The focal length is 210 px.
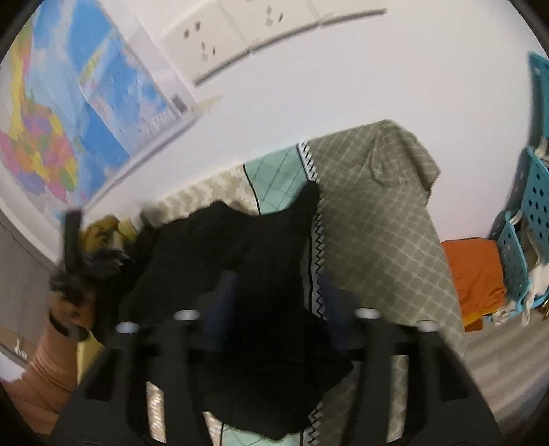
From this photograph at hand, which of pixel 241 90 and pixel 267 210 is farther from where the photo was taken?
pixel 267 210

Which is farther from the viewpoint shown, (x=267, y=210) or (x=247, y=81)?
(x=267, y=210)

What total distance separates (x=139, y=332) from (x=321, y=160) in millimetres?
282

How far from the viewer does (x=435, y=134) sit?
0.240 meters

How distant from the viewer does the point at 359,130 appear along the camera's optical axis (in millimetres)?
251

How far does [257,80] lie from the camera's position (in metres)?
0.228

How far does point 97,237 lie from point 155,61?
0.432 meters

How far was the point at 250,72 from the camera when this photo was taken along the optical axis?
219 millimetres

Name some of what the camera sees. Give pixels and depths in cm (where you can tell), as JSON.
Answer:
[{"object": "colourful map", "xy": [69, 113]}, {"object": "patchwork cloth", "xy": [374, 220], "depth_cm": 19.9}]

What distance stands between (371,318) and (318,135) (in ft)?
0.866

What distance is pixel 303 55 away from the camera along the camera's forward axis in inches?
7.71

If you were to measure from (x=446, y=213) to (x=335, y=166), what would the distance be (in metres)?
0.309

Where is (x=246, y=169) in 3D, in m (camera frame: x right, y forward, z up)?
(-0.043, 0.317, 0.078)

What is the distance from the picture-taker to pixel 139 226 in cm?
45.1

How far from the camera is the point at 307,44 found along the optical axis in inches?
7.23

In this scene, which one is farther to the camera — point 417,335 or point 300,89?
point 300,89

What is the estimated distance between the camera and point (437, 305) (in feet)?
0.399

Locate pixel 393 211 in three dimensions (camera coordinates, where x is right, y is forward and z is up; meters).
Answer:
(0.122, 0.193, 0.010)
